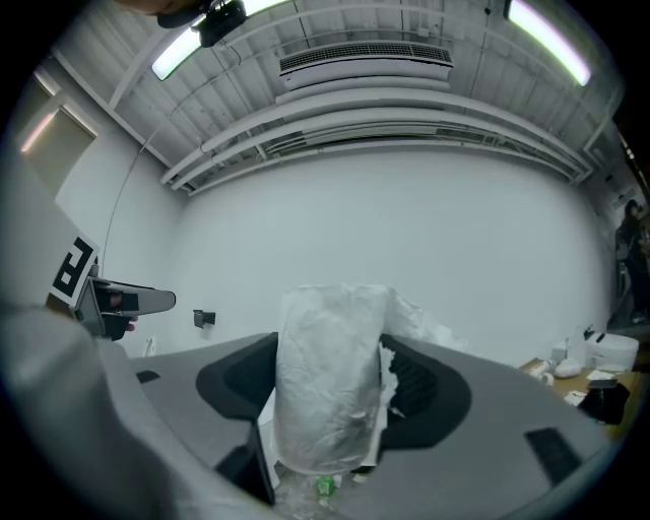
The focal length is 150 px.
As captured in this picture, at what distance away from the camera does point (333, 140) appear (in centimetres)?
124.3

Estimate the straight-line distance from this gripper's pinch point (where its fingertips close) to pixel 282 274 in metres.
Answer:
0.929

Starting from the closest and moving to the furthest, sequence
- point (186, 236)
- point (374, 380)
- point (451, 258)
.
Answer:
point (374, 380) → point (451, 258) → point (186, 236)

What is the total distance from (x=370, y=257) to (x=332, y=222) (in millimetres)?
350

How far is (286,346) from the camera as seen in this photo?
3.13 inches

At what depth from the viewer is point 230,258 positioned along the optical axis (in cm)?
114.5

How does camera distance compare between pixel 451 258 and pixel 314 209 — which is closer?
pixel 451 258

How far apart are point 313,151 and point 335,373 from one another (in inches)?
60.19

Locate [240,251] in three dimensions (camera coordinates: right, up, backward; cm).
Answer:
(-69.4, 6.1, -114.2)

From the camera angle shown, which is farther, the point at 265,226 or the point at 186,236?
the point at 186,236

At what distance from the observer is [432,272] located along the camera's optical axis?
788mm

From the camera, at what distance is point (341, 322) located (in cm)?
8.3

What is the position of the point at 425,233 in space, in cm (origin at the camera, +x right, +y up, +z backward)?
(62.6, 16.4, -86.8)

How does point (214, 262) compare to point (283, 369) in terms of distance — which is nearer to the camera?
point (283, 369)

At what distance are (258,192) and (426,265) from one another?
1491 mm

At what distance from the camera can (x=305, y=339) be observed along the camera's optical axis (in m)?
0.080

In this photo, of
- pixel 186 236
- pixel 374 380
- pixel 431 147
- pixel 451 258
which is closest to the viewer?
pixel 374 380

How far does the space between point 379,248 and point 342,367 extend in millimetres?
895

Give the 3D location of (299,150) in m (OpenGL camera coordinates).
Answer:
(-0.258, 1.031, -1.273)

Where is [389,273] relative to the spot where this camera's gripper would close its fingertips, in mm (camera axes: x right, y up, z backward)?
(371, -33, -736)

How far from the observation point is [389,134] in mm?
1123

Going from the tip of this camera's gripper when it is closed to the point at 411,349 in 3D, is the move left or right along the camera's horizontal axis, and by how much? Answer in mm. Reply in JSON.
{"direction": "right", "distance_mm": 47}

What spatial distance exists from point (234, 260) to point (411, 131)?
75.78 inches

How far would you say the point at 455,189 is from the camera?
906mm

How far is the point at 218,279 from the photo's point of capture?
3.635 ft

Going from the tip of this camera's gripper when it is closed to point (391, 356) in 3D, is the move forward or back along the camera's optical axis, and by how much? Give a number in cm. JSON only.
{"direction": "back", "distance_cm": 3.8}

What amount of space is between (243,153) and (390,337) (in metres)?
2.237
